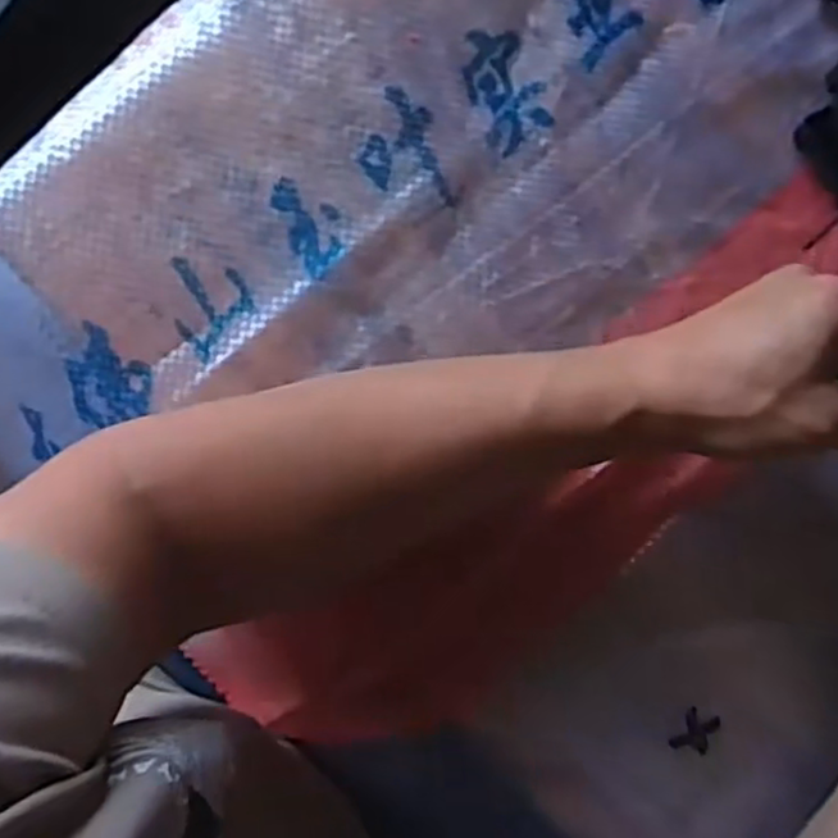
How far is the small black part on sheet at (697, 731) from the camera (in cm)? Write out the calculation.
Endpoints: (696, 707), (673, 749)
Actual size: about 2.3 cm
Size in the image = sqrt((696 - 673)^2 + (749 - 707)^2) = 48 px
Focal length: about 870 px
Depth = focal length * actual size / size in the image = 870 * 2.3 / 48 = 41.7 cm
